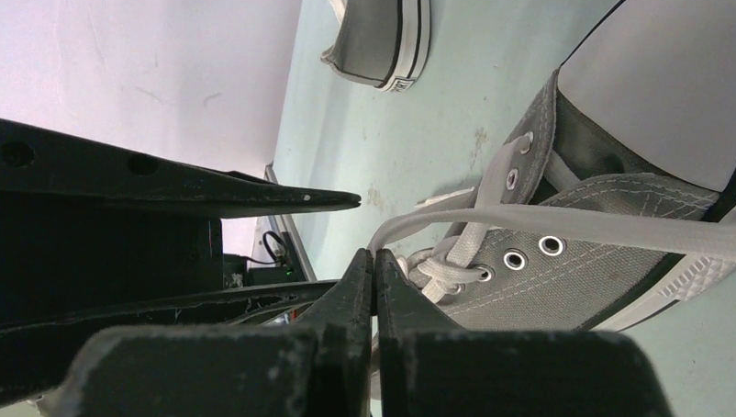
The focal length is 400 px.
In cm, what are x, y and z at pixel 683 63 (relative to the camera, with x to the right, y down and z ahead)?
(9.1, -4.2, 11.0)

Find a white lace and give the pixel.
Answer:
[424,220]

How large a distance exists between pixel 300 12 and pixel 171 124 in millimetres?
294

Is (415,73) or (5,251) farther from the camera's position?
(415,73)

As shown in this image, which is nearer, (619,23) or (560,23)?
(619,23)

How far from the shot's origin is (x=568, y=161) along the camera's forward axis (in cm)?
14.0

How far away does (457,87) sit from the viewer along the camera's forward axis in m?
0.267

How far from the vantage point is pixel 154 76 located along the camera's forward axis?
639mm

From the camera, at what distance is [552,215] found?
130mm

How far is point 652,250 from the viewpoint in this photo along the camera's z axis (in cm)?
12.5

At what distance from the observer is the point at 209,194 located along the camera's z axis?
14.6 centimetres

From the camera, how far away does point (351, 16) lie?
280 mm

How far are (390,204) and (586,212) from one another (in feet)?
0.727

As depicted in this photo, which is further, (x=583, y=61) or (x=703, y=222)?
(x=583, y=61)

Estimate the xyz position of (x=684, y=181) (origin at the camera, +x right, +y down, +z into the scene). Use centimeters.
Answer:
(9.2, -0.8, 11.2)

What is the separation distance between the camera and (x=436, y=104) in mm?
288

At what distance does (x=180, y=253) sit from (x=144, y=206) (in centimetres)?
3.6

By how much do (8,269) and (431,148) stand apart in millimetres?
239
